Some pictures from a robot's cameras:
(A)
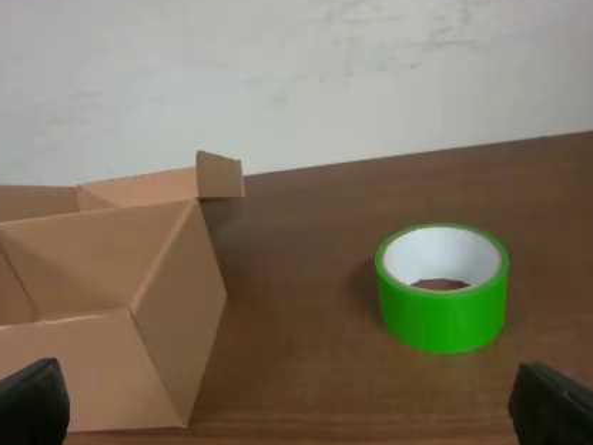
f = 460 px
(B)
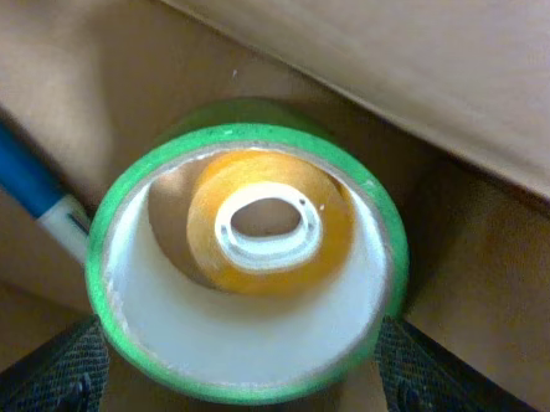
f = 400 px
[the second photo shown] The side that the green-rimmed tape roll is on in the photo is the left.
